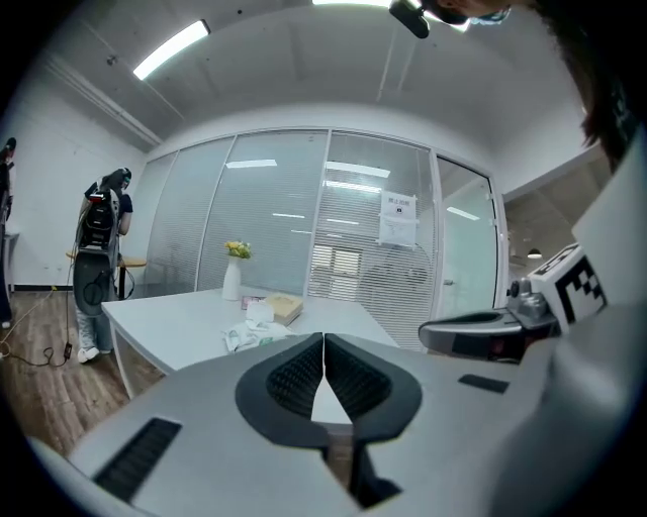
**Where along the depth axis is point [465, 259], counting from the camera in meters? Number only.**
1.43

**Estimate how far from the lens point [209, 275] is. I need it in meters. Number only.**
1.26

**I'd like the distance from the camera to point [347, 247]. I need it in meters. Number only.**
1.22

